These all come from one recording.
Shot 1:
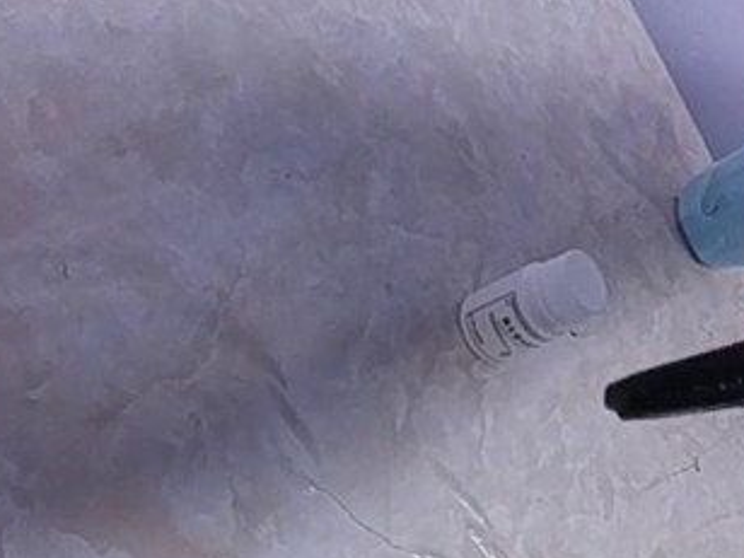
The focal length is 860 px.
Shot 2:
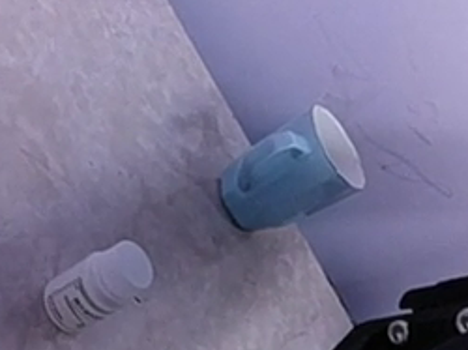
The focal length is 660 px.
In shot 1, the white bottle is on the right.
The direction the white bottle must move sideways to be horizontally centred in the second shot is right.
